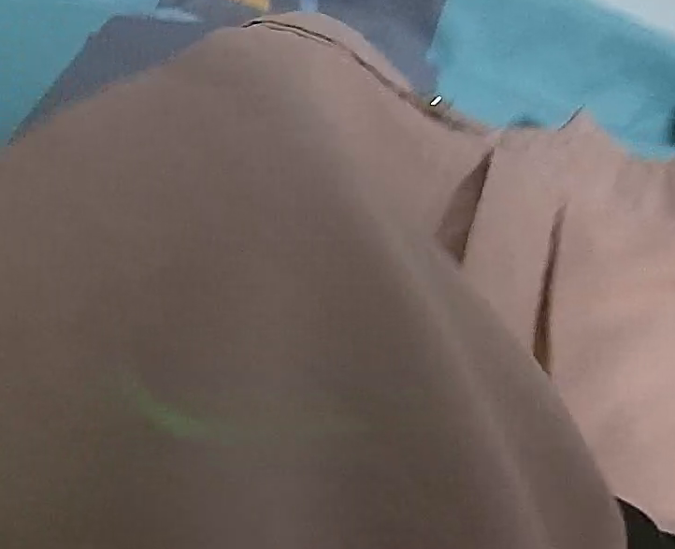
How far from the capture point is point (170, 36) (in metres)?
0.253

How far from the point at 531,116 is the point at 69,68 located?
24.2 cm

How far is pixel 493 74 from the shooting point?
1.031ft

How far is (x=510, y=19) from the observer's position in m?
0.300

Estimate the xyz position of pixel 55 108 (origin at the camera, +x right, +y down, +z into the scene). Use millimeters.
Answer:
(-117, -65, 209)

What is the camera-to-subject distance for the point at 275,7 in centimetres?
31.2

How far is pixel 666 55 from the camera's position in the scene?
301 millimetres

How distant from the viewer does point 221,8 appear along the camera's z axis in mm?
308

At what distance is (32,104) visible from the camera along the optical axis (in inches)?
8.20

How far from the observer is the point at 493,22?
0.988 feet

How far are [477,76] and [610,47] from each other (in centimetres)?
8.7

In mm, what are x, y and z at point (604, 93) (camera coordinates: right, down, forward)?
(163, -113, 317)

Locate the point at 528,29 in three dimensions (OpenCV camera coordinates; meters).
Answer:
(0.108, -0.144, 0.302)

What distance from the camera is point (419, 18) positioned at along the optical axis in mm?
304
